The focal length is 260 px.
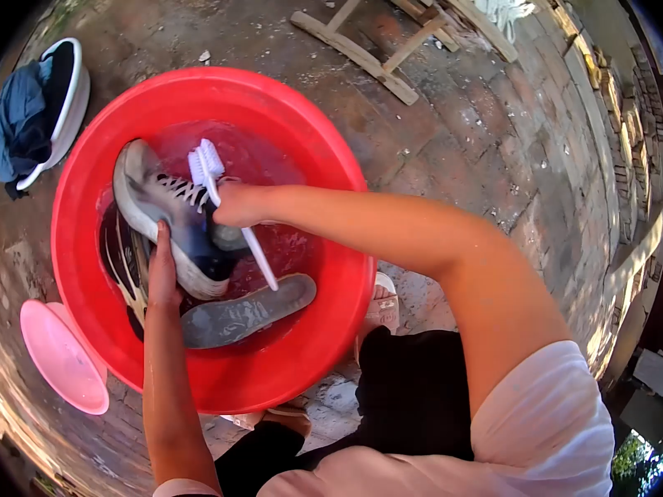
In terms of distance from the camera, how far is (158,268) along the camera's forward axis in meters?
0.305

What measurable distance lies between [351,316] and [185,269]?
25.1 cm

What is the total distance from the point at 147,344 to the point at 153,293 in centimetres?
7.5

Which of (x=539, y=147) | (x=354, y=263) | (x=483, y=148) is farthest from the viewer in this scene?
(x=539, y=147)

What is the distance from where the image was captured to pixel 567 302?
921 mm

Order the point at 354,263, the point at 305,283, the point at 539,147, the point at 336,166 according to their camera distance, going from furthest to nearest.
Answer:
the point at 539,147, the point at 305,283, the point at 354,263, the point at 336,166

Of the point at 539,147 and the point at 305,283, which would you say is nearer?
the point at 305,283

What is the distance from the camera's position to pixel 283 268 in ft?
1.315

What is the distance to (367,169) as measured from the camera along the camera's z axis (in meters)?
0.489

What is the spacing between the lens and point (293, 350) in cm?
41.3

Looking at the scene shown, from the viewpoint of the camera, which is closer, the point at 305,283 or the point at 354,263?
the point at 354,263

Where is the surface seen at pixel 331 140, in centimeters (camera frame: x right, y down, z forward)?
(0.0, -12.8, 28.4)

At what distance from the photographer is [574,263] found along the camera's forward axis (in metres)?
0.836

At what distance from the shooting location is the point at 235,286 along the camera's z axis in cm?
39.9

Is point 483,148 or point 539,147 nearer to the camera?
point 483,148

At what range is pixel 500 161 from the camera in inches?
22.18

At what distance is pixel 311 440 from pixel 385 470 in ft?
2.352

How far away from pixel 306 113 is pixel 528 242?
2.602ft

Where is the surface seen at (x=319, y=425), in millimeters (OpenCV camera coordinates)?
(-40, 541, 643)

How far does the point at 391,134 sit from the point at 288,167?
247 millimetres

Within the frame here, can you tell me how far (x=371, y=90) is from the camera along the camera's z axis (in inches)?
17.58

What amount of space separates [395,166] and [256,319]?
405mm

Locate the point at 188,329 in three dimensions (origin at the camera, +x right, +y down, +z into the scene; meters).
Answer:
(-0.267, 0.148, 0.402)
